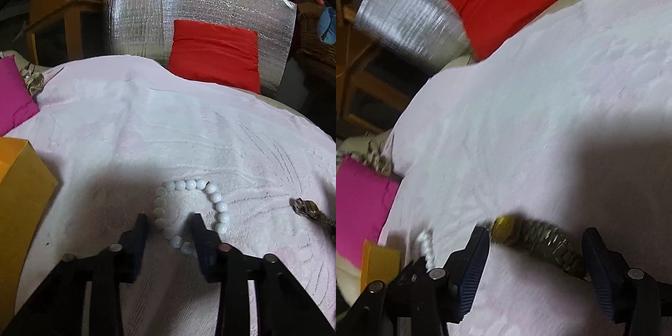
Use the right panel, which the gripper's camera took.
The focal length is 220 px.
> How far from the camera would you say the gold-faced metal-link wristwatch at (539, 242) is, in centimetres? No need to be exact.
13
> How much is the distance from the gold-faced metal-link wristwatch at (539, 242) to the surface at (426, 13), in centimetres? No need to be exact.
99
> does the surface at (573, 22) exceed 10 cm in distance from the camera
Return a boolean.
True
> Tell me: the surface at (547, 315) or the surface at (504, 271), which is nearer the camera?
surface at (547, 315)
> Find the real distance, not the image one, between the surface at (504, 271) and the surface at (573, 22). I need it in centimetres. No need to be exact.
29
> So which is further, the surface at (479, 107) or the surface at (630, 89)?
surface at (479, 107)
